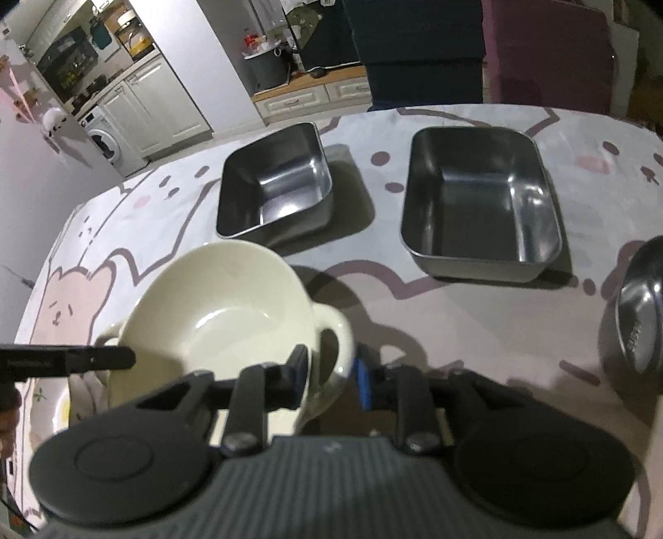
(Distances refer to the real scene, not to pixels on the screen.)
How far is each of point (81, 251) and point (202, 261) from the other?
17.82 inches

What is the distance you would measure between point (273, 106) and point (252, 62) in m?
0.363

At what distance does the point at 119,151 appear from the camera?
7.296 feet

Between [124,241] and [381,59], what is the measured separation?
0.862 meters

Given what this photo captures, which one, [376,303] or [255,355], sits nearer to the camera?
[255,355]

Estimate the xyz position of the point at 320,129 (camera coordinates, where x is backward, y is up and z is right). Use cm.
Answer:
(-35.6, 19.1, -1.4)

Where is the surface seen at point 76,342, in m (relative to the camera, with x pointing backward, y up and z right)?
(-0.320, -0.086, -0.363)

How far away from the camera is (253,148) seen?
1.011ft

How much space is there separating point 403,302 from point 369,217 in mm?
86

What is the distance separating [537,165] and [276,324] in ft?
0.747

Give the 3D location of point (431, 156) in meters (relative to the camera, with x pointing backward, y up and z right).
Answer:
(-0.244, 0.110, 0.086)

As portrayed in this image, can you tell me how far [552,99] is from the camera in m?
1.134

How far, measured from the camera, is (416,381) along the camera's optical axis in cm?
8.5

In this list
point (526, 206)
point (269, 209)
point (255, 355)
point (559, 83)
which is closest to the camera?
point (255, 355)

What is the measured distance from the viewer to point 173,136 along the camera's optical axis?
2154 millimetres

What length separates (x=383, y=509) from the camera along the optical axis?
0.039 m

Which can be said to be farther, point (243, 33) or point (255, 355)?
point (243, 33)

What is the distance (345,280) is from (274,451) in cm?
18.9

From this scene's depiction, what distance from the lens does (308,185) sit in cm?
30.7

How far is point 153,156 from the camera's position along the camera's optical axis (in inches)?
93.41

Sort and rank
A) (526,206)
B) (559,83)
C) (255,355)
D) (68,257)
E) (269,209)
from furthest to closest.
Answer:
1. (559,83)
2. (68,257)
3. (269,209)
4. (526,206)
5. (255,355)

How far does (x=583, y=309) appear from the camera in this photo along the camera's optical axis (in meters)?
0.165

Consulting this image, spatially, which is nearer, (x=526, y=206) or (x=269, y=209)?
(x=526, y=206)
